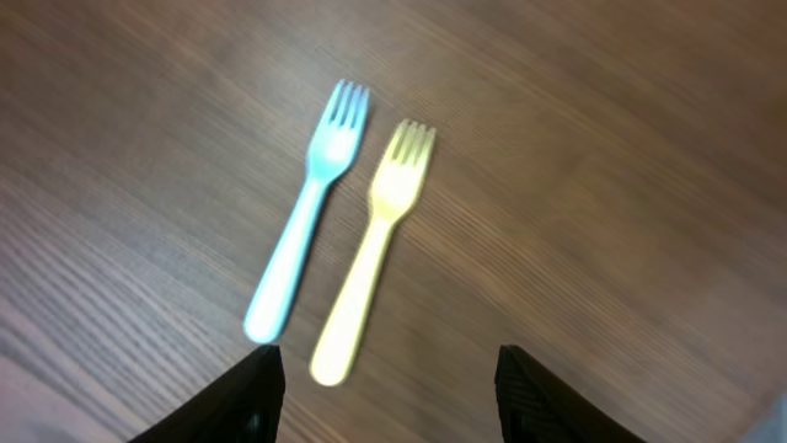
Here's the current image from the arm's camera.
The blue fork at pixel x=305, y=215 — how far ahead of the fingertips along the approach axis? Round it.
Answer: 6 in
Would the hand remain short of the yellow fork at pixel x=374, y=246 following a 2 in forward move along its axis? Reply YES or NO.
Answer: YES
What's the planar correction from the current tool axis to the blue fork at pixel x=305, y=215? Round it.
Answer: left by 2 in; down by 1 in
